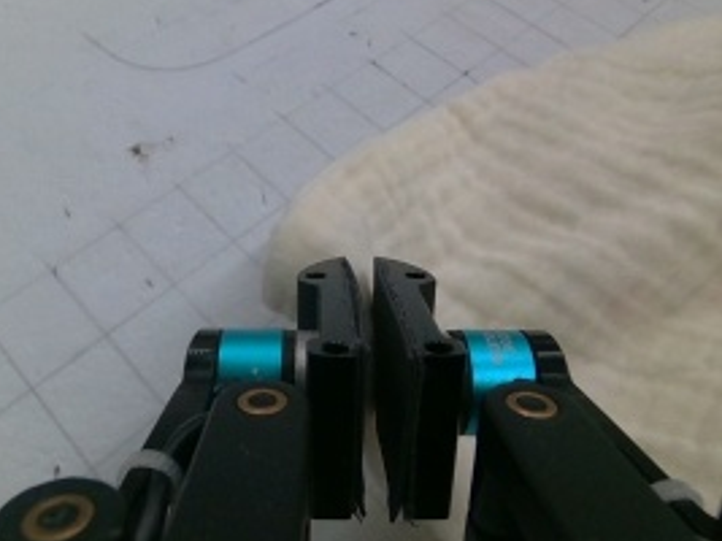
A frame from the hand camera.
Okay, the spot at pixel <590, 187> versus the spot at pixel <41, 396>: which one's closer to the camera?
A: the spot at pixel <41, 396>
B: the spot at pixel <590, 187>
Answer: A: the spot at pixel <41, 396>
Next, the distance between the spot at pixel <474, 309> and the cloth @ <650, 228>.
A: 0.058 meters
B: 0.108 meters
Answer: A: 0.058 meters
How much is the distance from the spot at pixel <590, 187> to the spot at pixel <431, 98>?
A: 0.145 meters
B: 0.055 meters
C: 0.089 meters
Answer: B: 0.055 meters
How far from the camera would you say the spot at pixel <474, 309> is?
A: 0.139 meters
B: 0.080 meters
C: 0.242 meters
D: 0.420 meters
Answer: A: 0.139 meters
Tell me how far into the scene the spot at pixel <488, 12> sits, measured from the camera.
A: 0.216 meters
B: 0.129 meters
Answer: A: 0.216 meters
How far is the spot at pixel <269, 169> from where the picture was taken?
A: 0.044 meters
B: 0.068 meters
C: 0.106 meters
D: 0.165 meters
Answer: D: 0.165 meters
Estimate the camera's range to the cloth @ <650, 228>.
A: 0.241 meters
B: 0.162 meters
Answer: B: 0.162 meters
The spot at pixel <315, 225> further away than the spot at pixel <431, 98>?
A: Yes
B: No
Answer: B: No
